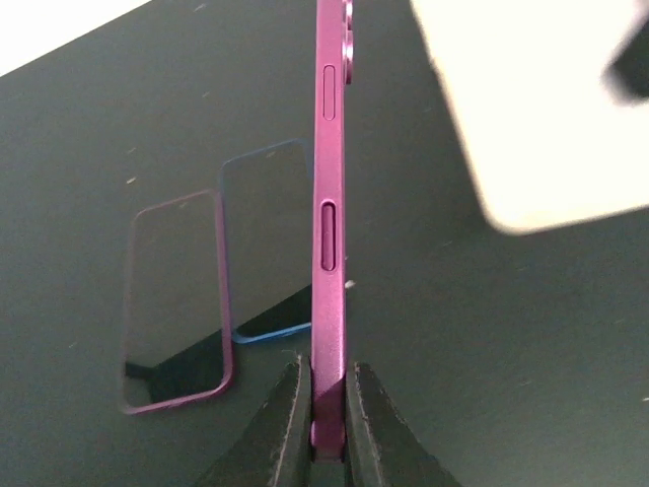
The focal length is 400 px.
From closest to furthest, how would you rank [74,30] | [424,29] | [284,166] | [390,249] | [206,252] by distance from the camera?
[390,249], [206,252], [284,166], [424,29], [74,30]

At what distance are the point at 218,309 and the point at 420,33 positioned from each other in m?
0.29

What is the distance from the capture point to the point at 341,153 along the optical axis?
100 mm

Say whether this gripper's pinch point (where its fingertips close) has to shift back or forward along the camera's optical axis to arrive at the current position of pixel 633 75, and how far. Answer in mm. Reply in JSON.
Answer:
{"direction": "forward", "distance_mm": 33}

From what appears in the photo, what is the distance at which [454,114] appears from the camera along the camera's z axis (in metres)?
0.29

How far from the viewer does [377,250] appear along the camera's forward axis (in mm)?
254

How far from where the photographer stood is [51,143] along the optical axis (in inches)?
15.20

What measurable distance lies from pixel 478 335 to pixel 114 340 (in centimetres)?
22.8

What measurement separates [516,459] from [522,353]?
0.05m

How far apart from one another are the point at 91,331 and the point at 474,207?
26.8 cm

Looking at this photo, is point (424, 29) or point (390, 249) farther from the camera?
point (424, 29)

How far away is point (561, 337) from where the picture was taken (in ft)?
0.68

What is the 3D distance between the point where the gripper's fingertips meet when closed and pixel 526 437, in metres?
0.14

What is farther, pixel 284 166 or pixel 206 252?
pixel 284 166

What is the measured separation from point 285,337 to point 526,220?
163mm

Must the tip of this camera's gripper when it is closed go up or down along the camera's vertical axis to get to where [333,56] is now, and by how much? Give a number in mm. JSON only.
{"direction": "up", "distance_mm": 84}

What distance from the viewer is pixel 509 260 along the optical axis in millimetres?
232

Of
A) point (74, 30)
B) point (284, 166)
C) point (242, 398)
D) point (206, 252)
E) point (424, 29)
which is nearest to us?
point (242, 398)

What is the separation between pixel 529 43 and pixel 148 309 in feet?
1.15

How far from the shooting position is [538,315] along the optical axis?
0.702ft

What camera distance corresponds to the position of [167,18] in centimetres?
45.8

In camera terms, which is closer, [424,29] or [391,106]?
[391,106]

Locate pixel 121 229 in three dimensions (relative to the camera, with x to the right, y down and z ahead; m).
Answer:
(-0.160, -0.013, 0.309)

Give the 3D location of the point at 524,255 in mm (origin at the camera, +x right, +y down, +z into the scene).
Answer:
(116, 5, 232)

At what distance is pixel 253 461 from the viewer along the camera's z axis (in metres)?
0.06

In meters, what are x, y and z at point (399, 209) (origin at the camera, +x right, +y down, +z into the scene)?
(0.049, -0.025, 0.265)

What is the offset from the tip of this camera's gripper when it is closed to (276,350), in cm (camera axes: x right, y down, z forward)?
(-3.0, 2.8, 14.0)
